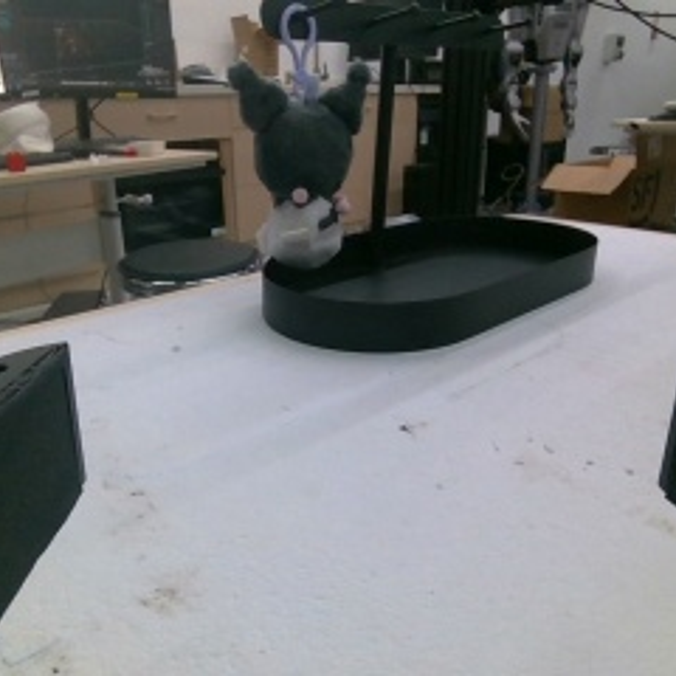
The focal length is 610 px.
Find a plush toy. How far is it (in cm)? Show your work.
Pixel: (302, 128)
Opposite edges: (299, 99), (299, 266)
Size in pixels = 266 - 99 = 167 px
True size ≈ 10.4 cm
Depth = focal length * true size / size in pixels = 610 * 10.4 / 167 = 38.0 cm
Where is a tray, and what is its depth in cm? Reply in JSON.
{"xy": [426, 280], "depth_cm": 47.1}
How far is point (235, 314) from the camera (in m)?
0.41
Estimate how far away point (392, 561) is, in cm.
18.6
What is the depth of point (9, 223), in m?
2.21
